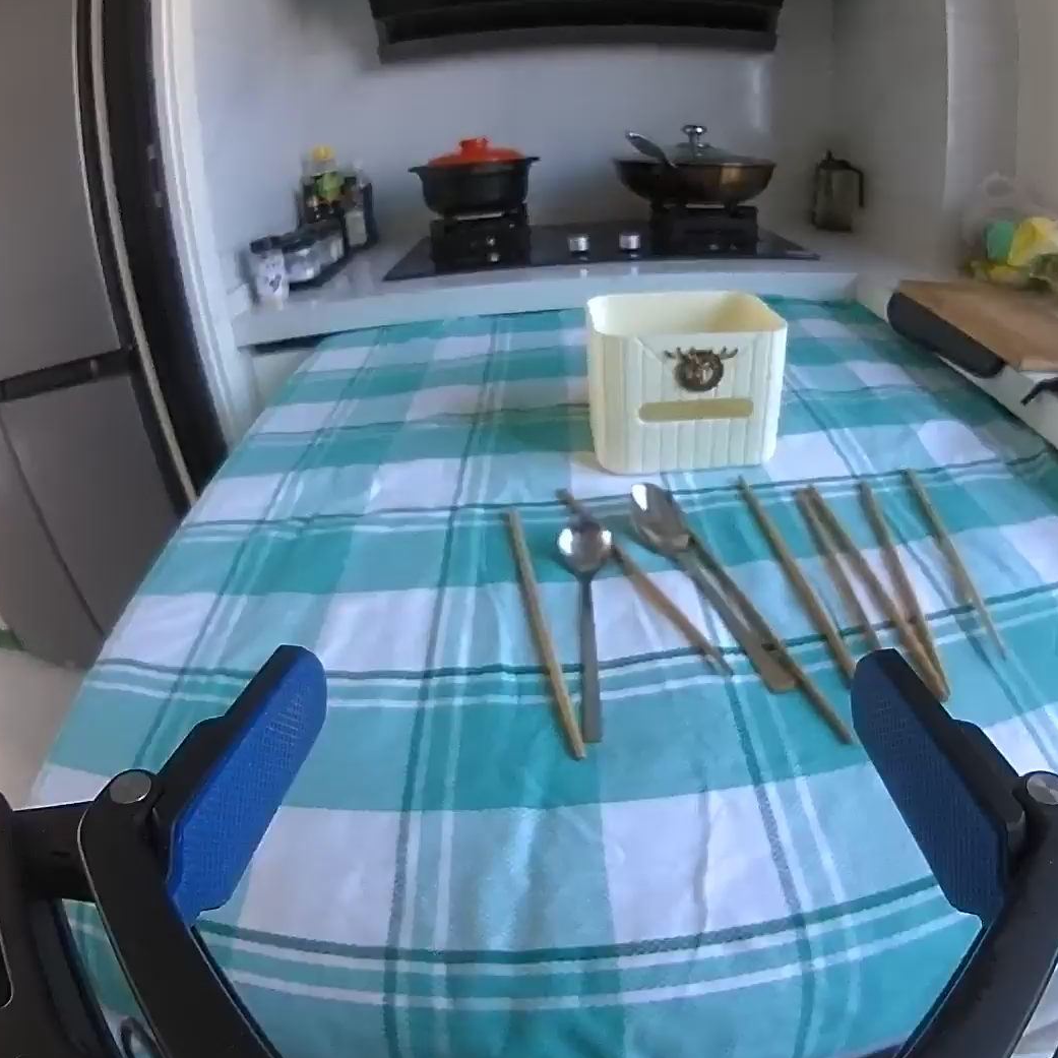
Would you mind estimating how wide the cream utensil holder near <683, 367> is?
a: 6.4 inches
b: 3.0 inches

a: 6.4 inches

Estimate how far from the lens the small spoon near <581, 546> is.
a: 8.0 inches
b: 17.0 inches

b: 17.0 inches

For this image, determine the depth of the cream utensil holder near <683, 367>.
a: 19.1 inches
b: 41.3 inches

a: 19.1 inches

